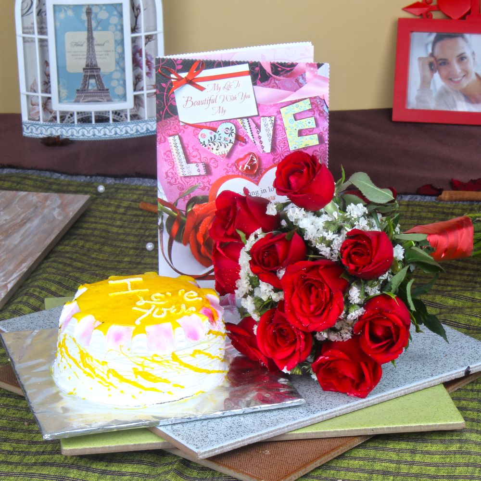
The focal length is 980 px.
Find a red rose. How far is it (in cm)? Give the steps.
Pixel: (240, 216)
Endpoints: (213, 219), (277, 214)
Size in the image = sqrt((277 - 213)^2 + (219 - 214)^2) = 64 px
Real size ≈ 5.8 cm
Distance = focal length * real size / size in the image = 980 * 5.8 / 64 = 88.8 cm
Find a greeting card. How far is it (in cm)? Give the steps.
Pixel: (227, 142)
Endpoints: (160, 272), (281, 63)
Size in the image = sqrt((281 - 160)^2 + (272 - 63)^2) = 241 px
Real size ≈ 25.4 cm
Distance = focal length * real size / size in the image = 980 * 25.4 / 241 = 103.3 cm
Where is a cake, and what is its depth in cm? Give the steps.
Pixel: (140, 341)
Endpoints: (56, 350), (224, 331)
Size in the image = sqrt((224 - 56)^2 + (350 - 331)^2) = 169 px
Real size ≈ 14.4 cm
Distance = focal length * real size / size in the image = 980 * 14.4 / 169 = 83.5 cm
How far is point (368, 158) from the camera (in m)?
1.468
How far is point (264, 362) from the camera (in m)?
0.870
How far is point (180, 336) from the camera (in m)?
0.829
